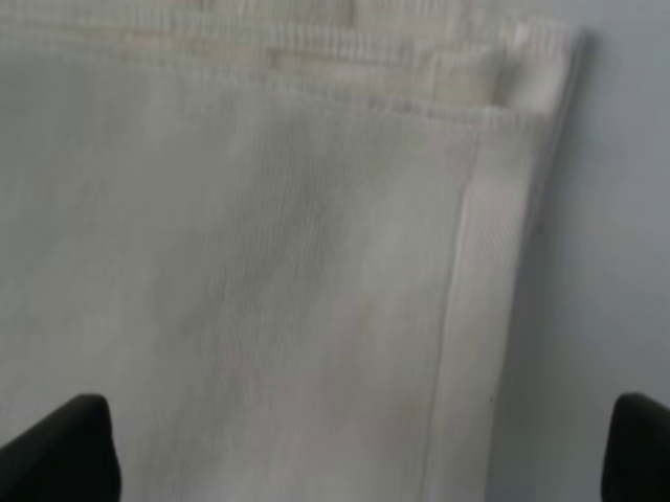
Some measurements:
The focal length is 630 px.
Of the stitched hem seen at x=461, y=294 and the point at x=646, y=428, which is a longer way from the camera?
stitched hem seen at x=461, y=294
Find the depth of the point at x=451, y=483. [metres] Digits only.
0.211
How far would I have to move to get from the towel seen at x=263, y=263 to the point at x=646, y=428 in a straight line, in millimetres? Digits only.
118
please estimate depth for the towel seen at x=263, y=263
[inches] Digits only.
7.6
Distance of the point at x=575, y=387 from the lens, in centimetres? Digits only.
21.1
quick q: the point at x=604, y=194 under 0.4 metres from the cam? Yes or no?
yes
